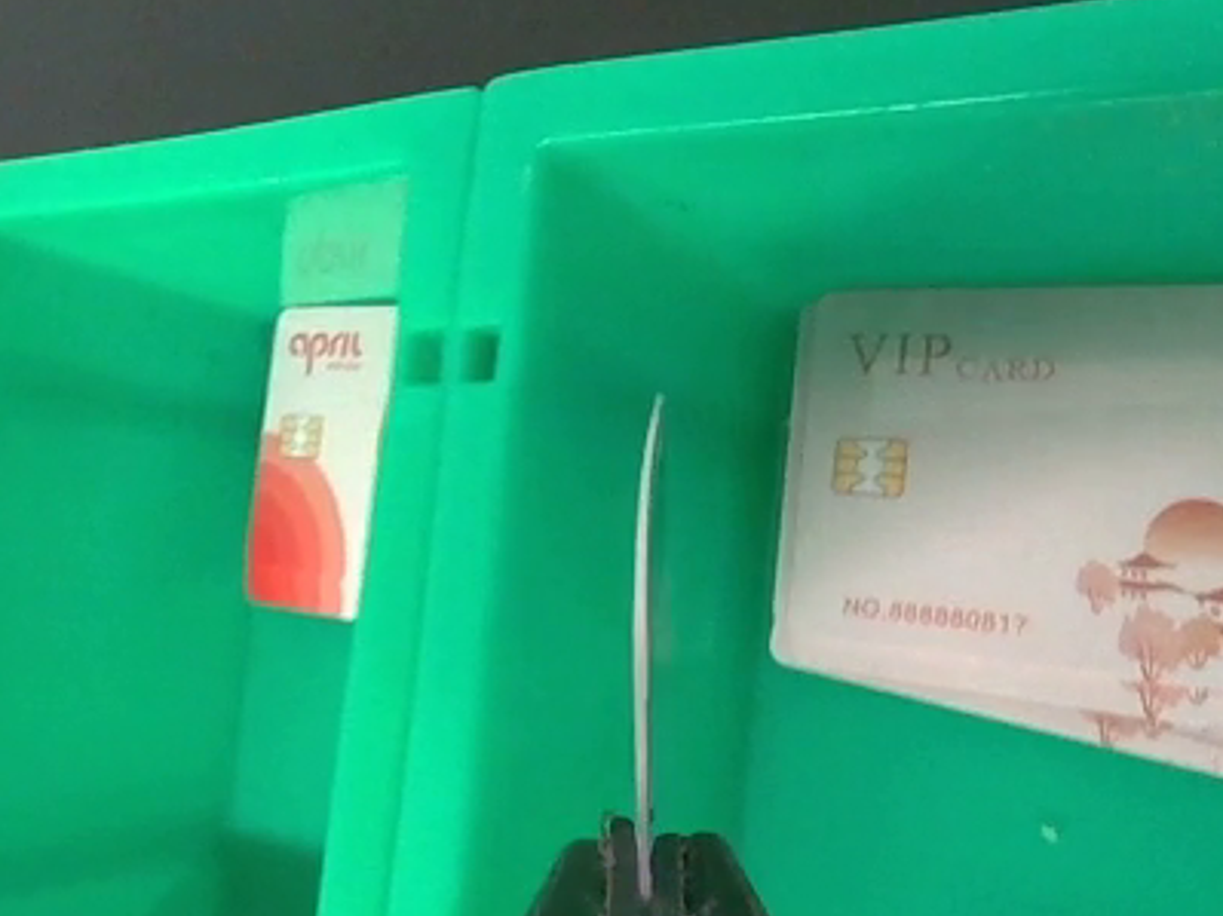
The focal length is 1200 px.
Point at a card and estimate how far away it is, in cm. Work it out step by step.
Pixel: (1178, 510)
Endpoints: (1112, 714), (1145, 290)
Apparent size = √((1145 - 1112)² + (714 - 290)²) = 425 px
Real size ≈ 5.9 cm
Distance = focal length × real size / apparent size = 1200 × 5.9 / 425 = 16.7 cm
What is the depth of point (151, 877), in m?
0.243
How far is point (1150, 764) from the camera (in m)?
0.169
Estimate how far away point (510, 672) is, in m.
0.142
